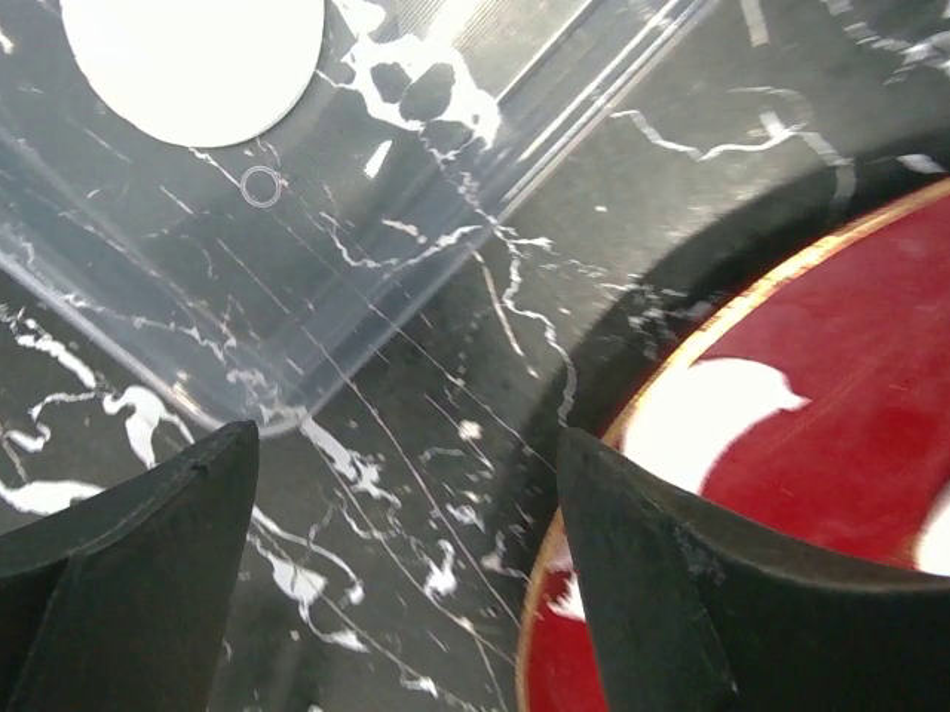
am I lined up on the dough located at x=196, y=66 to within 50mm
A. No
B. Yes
A
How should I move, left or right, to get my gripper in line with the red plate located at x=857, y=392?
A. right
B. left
A
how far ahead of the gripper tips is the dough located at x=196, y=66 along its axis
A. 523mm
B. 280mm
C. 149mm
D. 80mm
D
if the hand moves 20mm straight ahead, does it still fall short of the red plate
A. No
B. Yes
B
